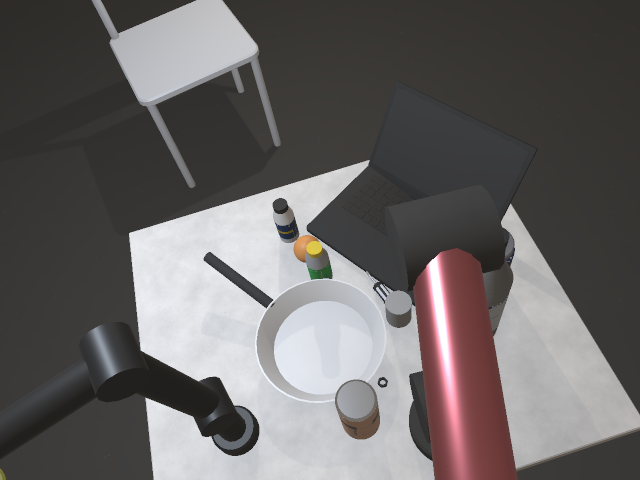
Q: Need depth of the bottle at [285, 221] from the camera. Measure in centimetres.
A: Close to 111.2 centimeters.
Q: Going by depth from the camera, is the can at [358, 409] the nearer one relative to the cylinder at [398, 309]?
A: yes
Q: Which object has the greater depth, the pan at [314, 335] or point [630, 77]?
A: Point [630, 77] is farther.
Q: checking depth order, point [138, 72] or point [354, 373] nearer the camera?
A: Point [354, 373] is in front.
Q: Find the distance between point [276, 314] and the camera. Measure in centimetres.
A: It's about 106.2 centimeters away.
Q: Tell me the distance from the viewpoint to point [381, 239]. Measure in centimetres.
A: Around 113.8 centimeters.
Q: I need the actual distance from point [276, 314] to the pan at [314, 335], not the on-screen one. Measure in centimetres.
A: Best guess: 8.3 centimeters.
